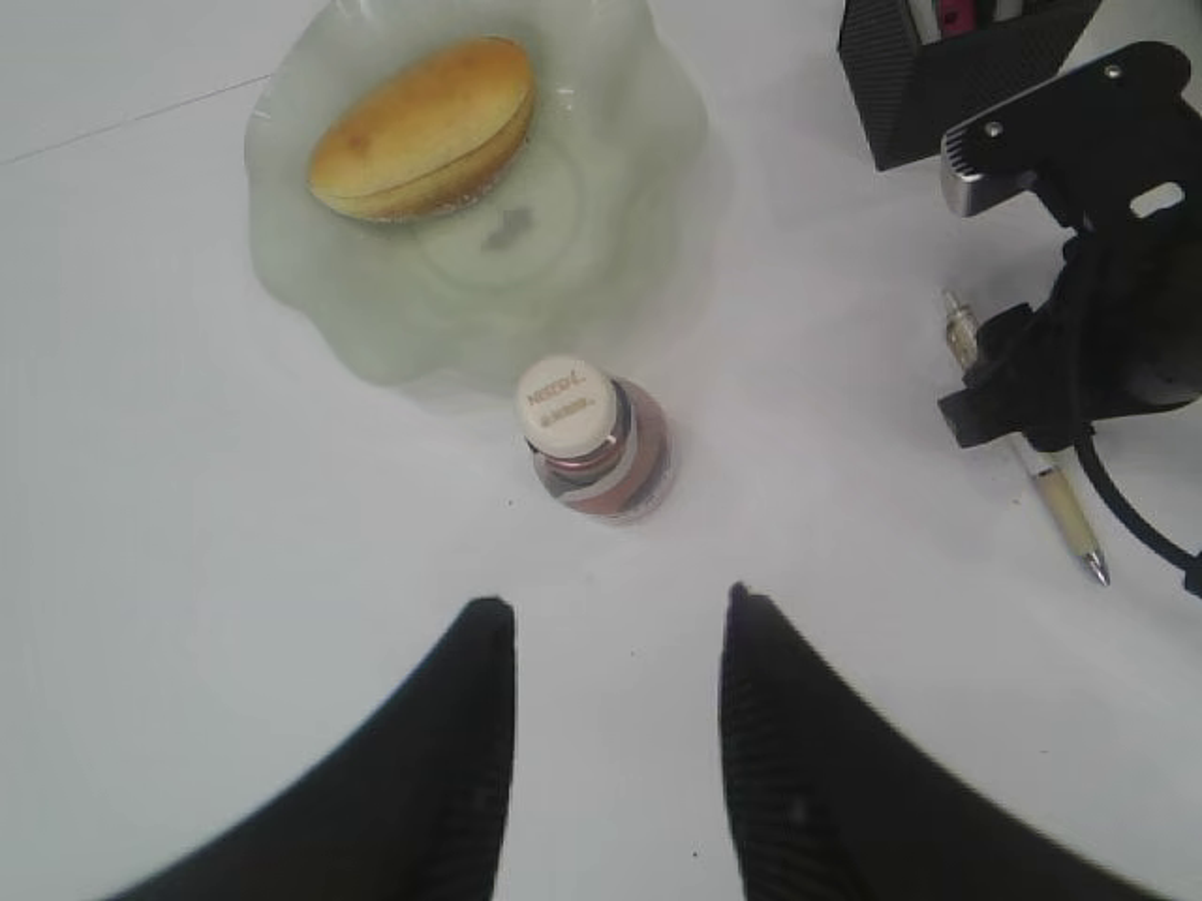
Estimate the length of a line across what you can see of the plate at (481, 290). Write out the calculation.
True span ≈ 20.4 cm
Opposite edges: (250, 195), (678, 195)
Span in the image = 678 - 250 = 428 px
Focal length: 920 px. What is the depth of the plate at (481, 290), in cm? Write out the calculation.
Depth = focal length · true span / span in the image = 920 · 20.4 / 428 = 43.9 cm
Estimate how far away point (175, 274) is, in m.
0.502
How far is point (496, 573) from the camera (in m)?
0.449
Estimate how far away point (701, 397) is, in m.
0.450
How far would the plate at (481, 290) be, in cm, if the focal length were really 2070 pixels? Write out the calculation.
Depth = focal length · true span / span in the image = 2070 · 20.4 / 428 = 98.7 cm
